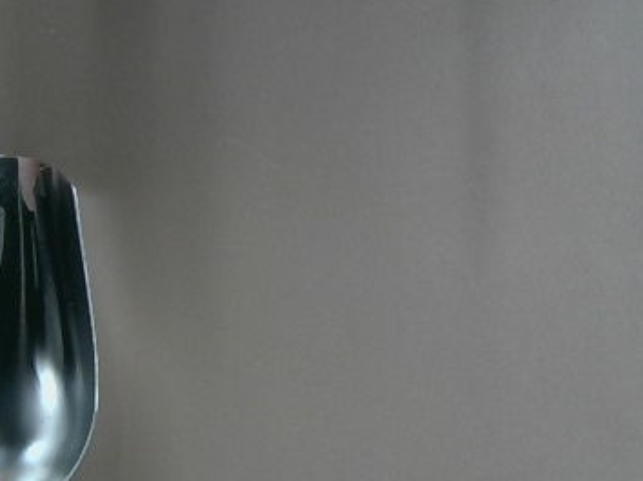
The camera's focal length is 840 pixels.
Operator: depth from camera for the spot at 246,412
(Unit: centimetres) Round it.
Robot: 36 centimetres
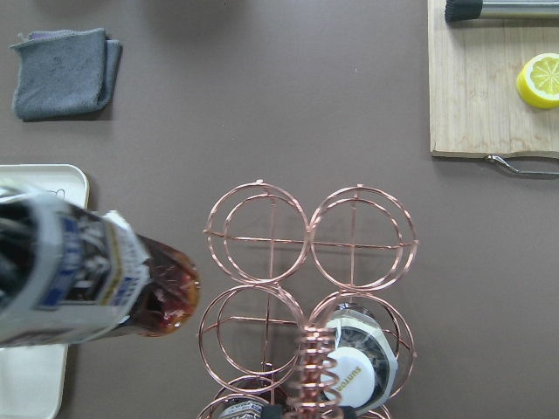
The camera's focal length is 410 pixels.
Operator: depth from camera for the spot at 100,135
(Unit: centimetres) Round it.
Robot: 52 centimetres
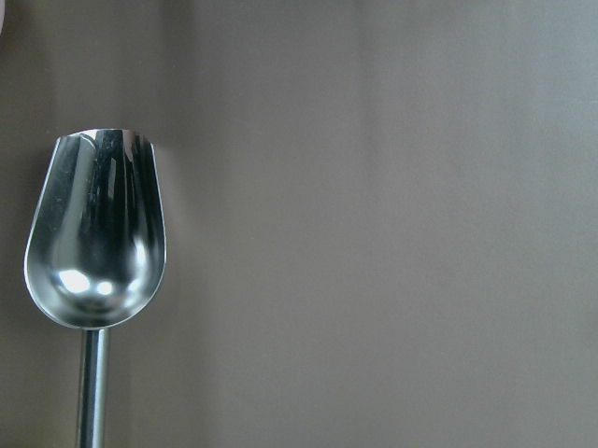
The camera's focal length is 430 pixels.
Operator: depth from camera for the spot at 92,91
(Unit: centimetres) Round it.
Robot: 34 centimetres
